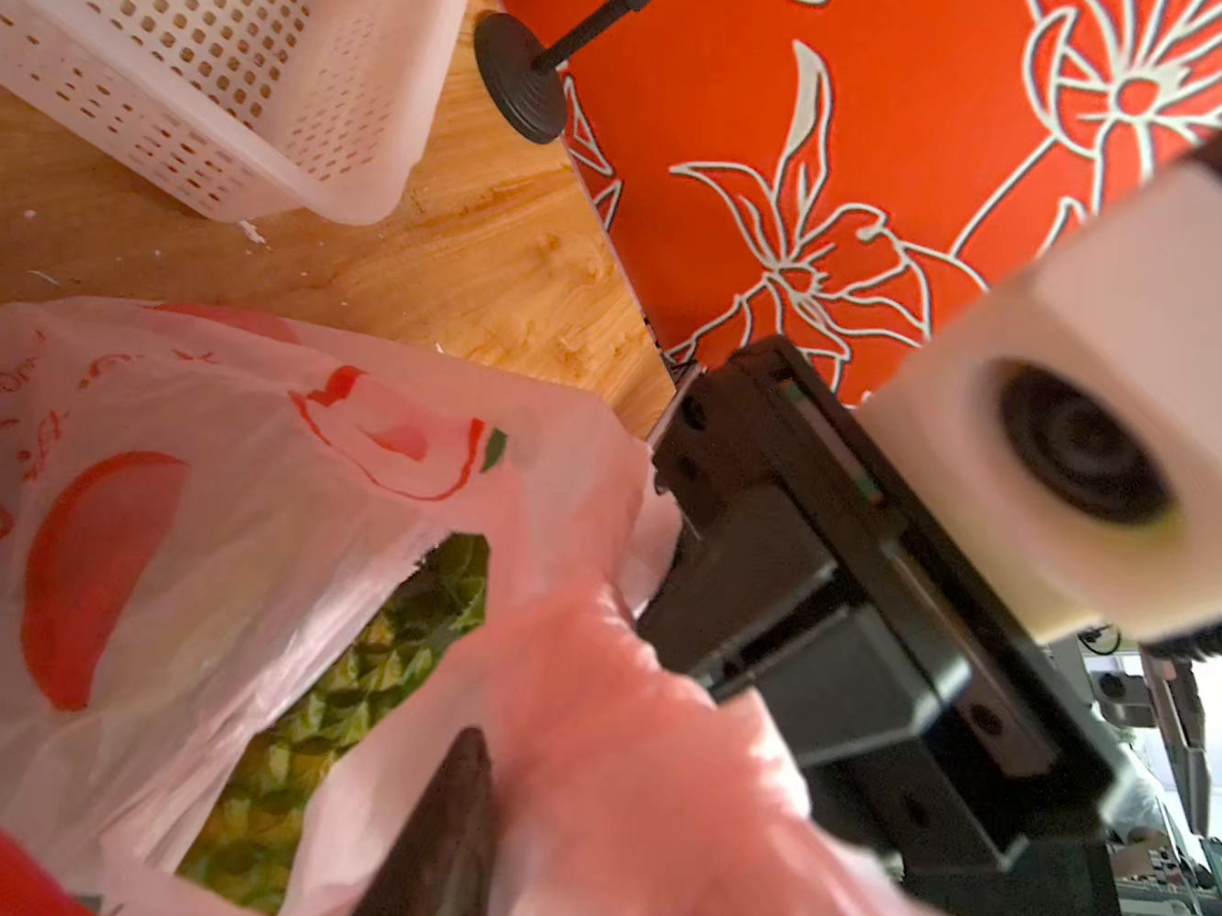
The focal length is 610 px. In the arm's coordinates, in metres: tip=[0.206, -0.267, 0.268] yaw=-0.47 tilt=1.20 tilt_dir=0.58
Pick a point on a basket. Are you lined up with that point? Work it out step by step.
Basket: pixel (222, 23)
Spot straight below the gripper: (70, 753)
Offset right in the image ≈ -0.043 m, after correcting for the viewing angle (in raw pixels, the point is right of the landing spot)
Offset up in the image ≈ 0.347 m
Image right, in the arm's axes = (cos(yaw), sin(yaw)) = (cos(-0.47), sin(-0.47)) = (0.892, -0.453)
Image up, in the arm's axes = (-sin(yaw), cos(yaw)) = (0.453, 0.892)
Move = offset right × image right + offset up × image up = -0.043 × (0.892, -0.453) + 0.347 × (0.453, 0.892) = (0.119, 0.329) m
Target = tip + move = (0.206, -0.267) + (0.119, 0.329) = (0.325, 0.062) m
Distance to move = √(0.119² + 0.329²) = 0.350 m
Lined up (within 0.02 m)? 0.350 ≥ 0.02, so no
